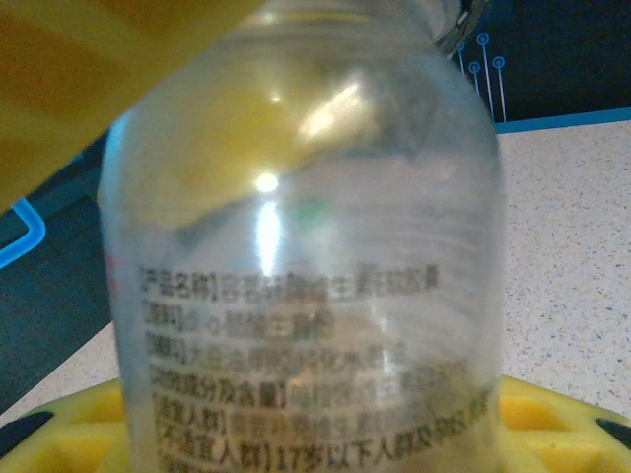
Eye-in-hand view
Q: For this image, determine the depth of the spot at pixel <417, 187>. A rough figure will do. Use a full sentence.
A: The spot at pixel <417, 187> has a depth from the camera of 2 inches.
Q: Depth check: is the spot at pixel <605, 185> in front of the spot at pixel <408, 20> from the camera's point of view? Reply YES or NO.
A: NO.
Q: depth check: the spot at pixel <219, 308> beyond the spot at pixel <582, 91>? Reply YES or NO.
A: NO.
Q: Would you say the spot at pixel <14, 293> sits under 10 inches away from the camera? Reply YES or NO.
A: NO.
Q: how about the spot at pixel <183, 374>, is it farther than 3 inches from the camera
Reply YES or NO.
A: NO.
Q: how far the spot at pixel <219, 308> from the spot at pixel <408, 20>
A rough figure will do. Use a full sentence.
A: Measured point to point, the spot at pixel <219, 308> and the spot at pixel <408, 20> are 2 inches apart.
